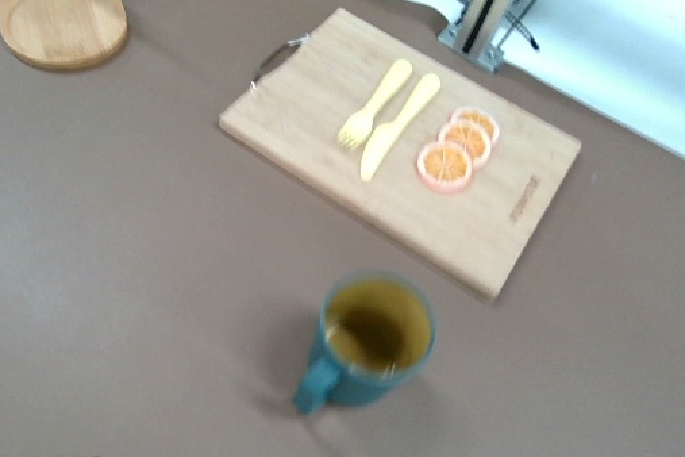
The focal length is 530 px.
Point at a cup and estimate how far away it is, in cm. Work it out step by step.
Location: (373, 341)
Opposite edges: (352, 404), (394, 275)
Size in the image = sqrt((394 - 352)**2 + (404 - 275)**2) = 136 px
Actual size ~ 10.7 cm
Distance = focal length * actual size / size in the image = 530 * 10.7 / 136 = 41.7 cm
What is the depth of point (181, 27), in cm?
61.8
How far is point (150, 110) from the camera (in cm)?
55.7
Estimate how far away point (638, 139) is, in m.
0.62
